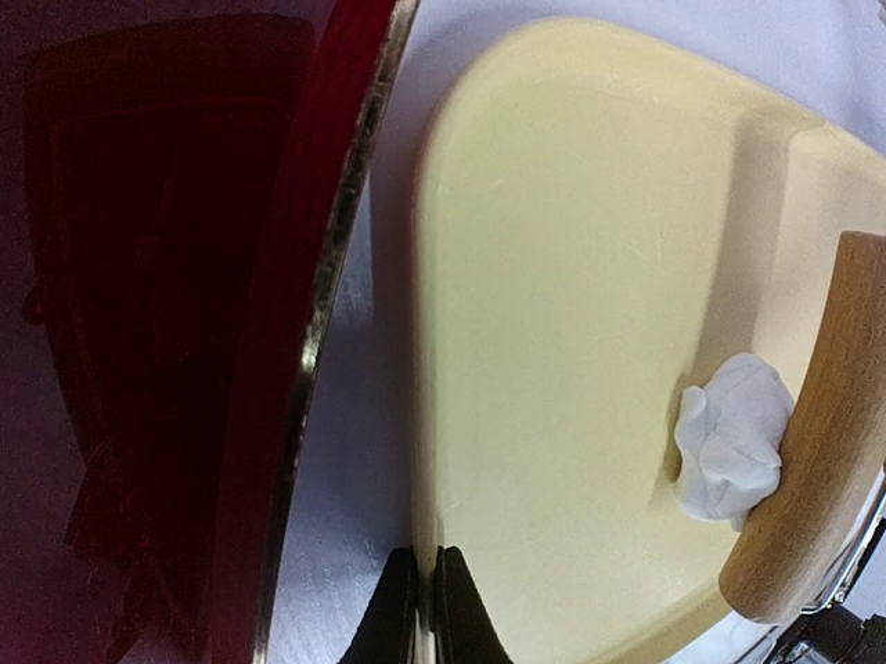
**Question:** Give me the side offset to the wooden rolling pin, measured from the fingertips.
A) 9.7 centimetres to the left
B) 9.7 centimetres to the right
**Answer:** B

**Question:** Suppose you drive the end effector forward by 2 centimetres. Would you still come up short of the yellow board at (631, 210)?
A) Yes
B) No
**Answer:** A

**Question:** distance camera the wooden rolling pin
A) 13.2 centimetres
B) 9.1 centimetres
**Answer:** B

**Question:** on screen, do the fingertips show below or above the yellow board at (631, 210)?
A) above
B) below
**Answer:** B

